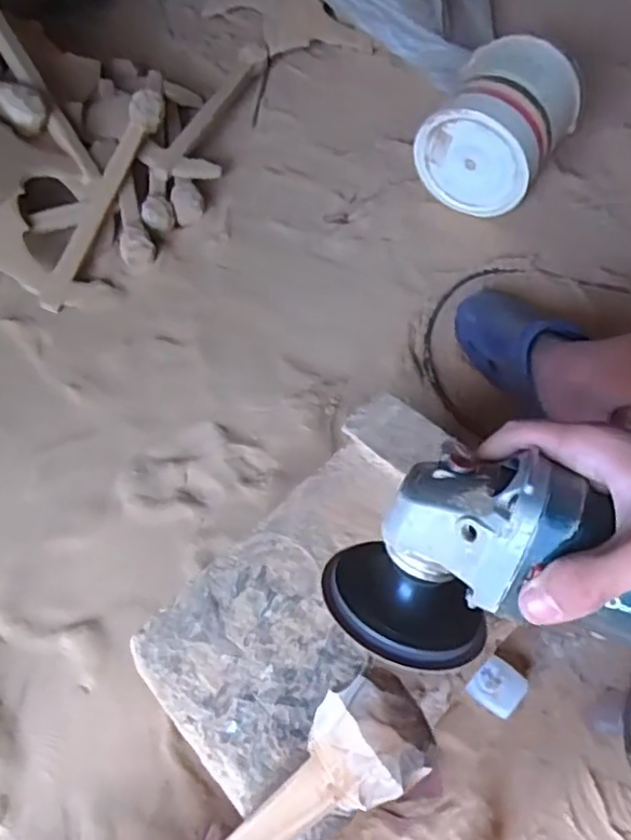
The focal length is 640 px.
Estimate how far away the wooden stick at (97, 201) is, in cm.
97.6
